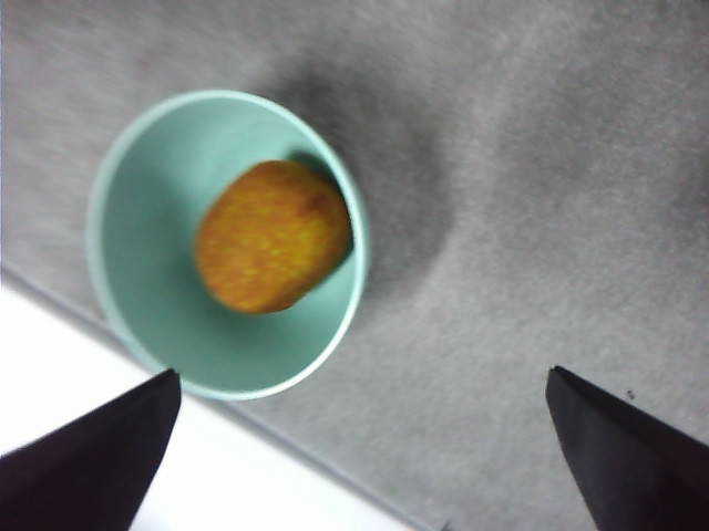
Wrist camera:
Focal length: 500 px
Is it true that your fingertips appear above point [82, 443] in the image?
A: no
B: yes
B
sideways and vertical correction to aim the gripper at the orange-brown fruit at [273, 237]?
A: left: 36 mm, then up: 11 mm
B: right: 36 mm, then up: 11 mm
A
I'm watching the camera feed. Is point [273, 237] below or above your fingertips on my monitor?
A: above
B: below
A
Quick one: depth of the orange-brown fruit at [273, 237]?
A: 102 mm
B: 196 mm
B
